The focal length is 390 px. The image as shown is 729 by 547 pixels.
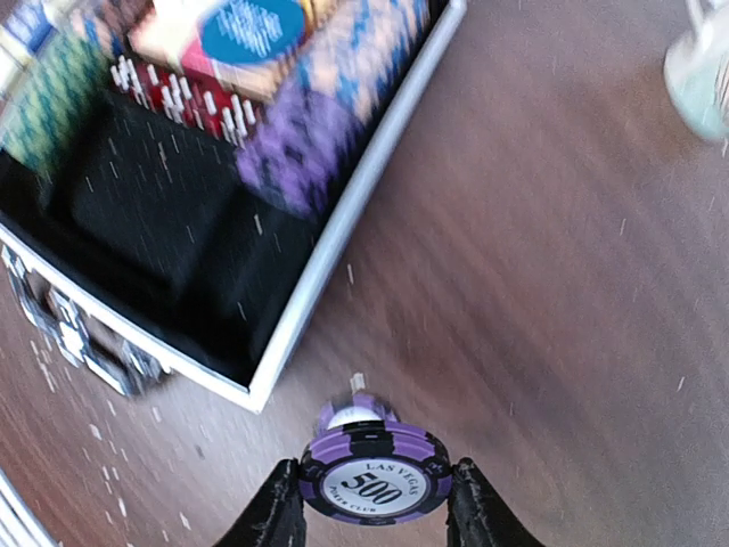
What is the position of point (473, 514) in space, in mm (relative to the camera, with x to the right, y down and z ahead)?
(20, 48, 64)

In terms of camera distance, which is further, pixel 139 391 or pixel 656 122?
pixel 656 122

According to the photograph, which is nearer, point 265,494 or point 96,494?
point 265,494

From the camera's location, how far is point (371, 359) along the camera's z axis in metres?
0.17

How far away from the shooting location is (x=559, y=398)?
0.17m

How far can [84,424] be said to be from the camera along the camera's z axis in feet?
0.53

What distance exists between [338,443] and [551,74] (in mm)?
211

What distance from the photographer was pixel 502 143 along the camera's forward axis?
17.8 cm

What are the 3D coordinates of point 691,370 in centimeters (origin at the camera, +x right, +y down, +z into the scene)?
(19.9, 6.2, 17.6)

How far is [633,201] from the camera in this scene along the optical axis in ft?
0.59

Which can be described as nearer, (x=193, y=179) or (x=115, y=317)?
(x=115, y=317)

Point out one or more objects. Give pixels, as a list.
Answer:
- open briefcase [343, 244]

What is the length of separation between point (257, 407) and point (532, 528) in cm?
16.3

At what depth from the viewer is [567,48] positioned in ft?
0.60

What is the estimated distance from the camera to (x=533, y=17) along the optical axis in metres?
0.18

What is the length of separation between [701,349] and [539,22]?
0.23 metres

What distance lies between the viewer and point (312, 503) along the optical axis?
0.07 metres

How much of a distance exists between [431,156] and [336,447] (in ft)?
0.46
